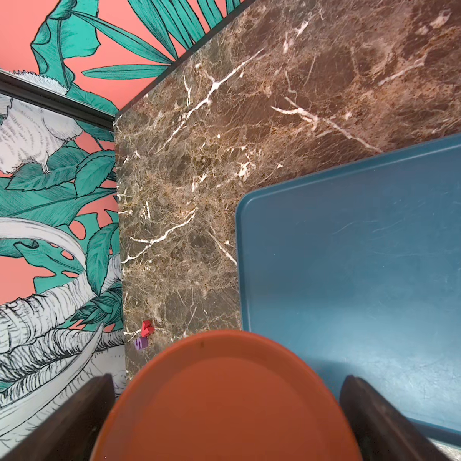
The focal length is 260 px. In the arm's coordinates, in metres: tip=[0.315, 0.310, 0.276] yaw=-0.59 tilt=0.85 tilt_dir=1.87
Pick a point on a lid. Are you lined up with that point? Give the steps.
Lid: at (229, 403)
Spot straight below the gripper: (228, 384)
Gap right in the image ≈ 0.013 m
Gap up in the image ≈ 0.004 m
Image right, in the arm's axes = (cos(yaw), sin(yaw)) = (cos(-0.59), sin(-0.59)) = (0.831, -0.556)
Image up, in the arm's axes = (-sin(yaw), cos(yaw)) = (0.556, 0.831)
Move = gap right × image right + gap up × image up = 0.013 × (0.831, -0.556) + 0.004 × (0.556, 0.831) = (0.013, -0.004) m
Target = tip + move = (0.315, 0.310) + (0.013, -0.004) = (0.328, 0.306) m
Length of the move = √(0.013² + (-0.004)²) = 0.014 m
Lined up (within 0.02 m)? 0.014 < 0.02, so yes
